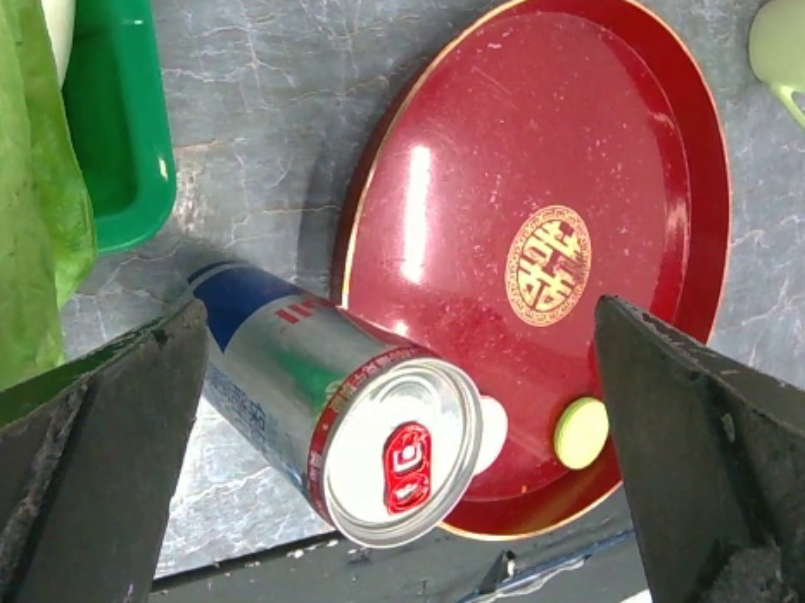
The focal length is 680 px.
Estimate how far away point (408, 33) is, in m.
0.316
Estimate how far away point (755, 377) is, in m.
0.097
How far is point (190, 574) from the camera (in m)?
0.292
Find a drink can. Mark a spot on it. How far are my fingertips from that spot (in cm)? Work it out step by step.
Where the fingertips would meet: at (398, 314), depth ≈ 14.9 cm
Drink can: at (356, 413), depth ≈ 16.6 cm
Ahead = object depth − fingertip depth = 16.6 − 14.9 = 1.7 cm
Right of the fingertips ≈ -1.0 cm
Down from the fingertips ≈ 2.7 cm
Total distance = √(ahead² + right² + down²) = √(1.7² + (-1.0)² + 2.7²) = 3.3 cm
